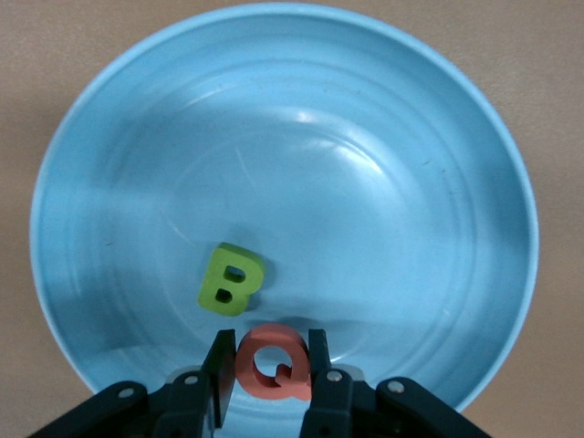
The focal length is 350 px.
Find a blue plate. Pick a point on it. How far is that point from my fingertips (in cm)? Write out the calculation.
Where the fingertips would meet: at (270, 349), depth ≈ 16.4 cm
Blue plate: at (109, 164), depth ≈ 13.7 cm
Forward = object depth - fingertip depth = 13.7 - 16.4 = -2.7 cm
Right of the fingertips ≈ -6.2 cm
Down from the fingertips ≈ -8.2 cm
Straight-line distance = √(forward² + right² + down²) = √((-2.7)² + (-6.2)² + (-8.2)²) = 10.6 cm
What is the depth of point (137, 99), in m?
0.13
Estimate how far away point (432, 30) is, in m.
0.14
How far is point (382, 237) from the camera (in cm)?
15.4
